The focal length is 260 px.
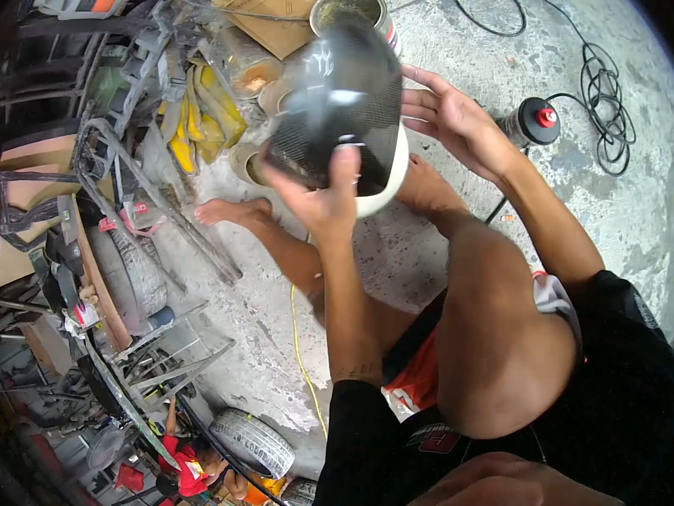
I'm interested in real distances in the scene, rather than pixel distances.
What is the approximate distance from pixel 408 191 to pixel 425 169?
0.061m

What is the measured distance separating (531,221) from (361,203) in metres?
0.300

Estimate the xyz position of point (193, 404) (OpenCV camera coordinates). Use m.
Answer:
(-1.094, 1.192, 1.538)

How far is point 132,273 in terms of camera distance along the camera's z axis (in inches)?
38.28

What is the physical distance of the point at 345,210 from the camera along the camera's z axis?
0.265 m

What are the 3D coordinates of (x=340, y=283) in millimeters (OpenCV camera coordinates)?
(4, 38, 325)

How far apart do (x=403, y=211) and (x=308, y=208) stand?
1.466 ft

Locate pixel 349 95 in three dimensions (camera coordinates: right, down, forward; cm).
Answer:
(1.3, -13.6, 19.5)

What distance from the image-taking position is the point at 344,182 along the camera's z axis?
243mm

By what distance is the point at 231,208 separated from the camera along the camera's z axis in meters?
0.679

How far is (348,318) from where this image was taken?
0.343 meters

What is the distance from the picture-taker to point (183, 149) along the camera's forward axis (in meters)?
0.786

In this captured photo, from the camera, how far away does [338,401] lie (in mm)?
331

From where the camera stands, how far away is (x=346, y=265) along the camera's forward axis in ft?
1.043

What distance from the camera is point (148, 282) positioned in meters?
1.050
